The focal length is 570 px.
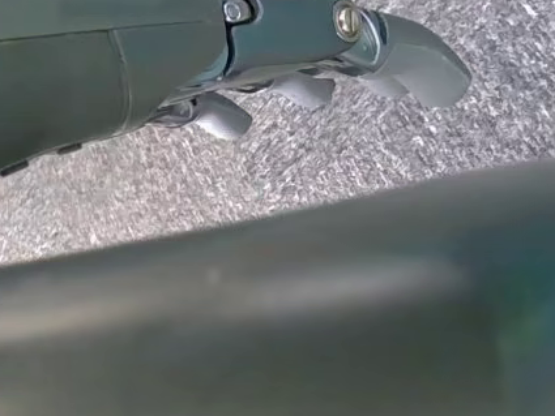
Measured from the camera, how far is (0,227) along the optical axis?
4.207 feet

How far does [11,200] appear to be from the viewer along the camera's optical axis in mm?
1249

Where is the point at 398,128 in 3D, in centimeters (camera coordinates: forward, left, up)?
(71.1, -15.3, 9.9)

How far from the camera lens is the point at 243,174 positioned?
862mm

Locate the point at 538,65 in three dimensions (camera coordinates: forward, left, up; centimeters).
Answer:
(60.9, -28.4, 15.4)

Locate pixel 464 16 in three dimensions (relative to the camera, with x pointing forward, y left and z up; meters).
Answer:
(0.653, -0.215, 0.220)

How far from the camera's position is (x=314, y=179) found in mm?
789

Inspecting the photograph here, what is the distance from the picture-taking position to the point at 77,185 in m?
1.11

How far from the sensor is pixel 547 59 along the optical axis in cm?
60.3

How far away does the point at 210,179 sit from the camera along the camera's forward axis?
2.962ft

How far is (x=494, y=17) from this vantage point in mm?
633

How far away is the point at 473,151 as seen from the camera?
2.156 feet
